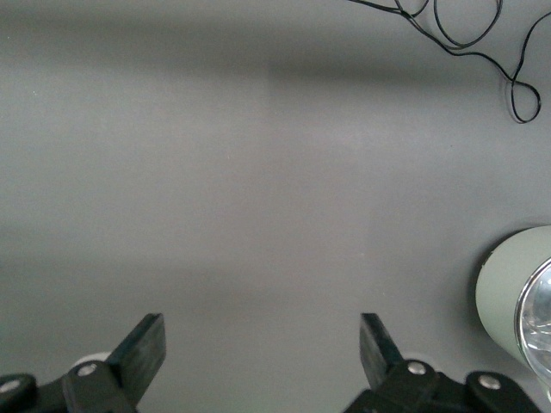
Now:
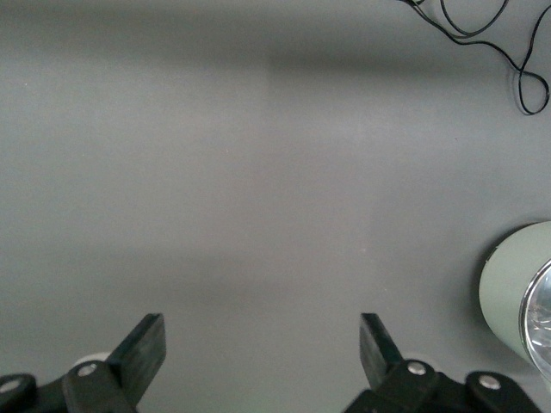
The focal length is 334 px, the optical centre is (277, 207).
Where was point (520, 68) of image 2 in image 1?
[512, 78]
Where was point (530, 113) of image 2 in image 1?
[523, 121]
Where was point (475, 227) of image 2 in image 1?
[471, 232]
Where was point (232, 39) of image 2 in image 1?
[234, 49]
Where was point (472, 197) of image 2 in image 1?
[467, 203]
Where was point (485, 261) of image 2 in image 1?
[481, 266]
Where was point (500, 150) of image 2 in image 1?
[494, 157]
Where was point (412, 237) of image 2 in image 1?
[410, 242]
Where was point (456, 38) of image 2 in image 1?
[451, 49]
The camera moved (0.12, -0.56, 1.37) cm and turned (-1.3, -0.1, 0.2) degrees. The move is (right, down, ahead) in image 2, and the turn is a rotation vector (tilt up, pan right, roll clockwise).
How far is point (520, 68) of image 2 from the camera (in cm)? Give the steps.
Match in image 1: (512, 78)
Lens distortion: small
With the camera's turn undone = (512, 78) rotated by (1.3, 0.1, -0.2) degrees = (515, 68)
Shift in x = 515 - 520 = -5 px, too small to triangulate
Estimated depth ~ 55.9 cm
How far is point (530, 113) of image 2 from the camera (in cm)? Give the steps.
Match in image 1: (523, 121)
Lens distortion: small
With the camera's turn undone = (523, 121) rotated by (1.3, 0.1, -0.2) degrees = (525, 112)
Shift in x = 525 - 530 = -5 px, too small to triangulate
Estimated depth ~ 56.6 cm
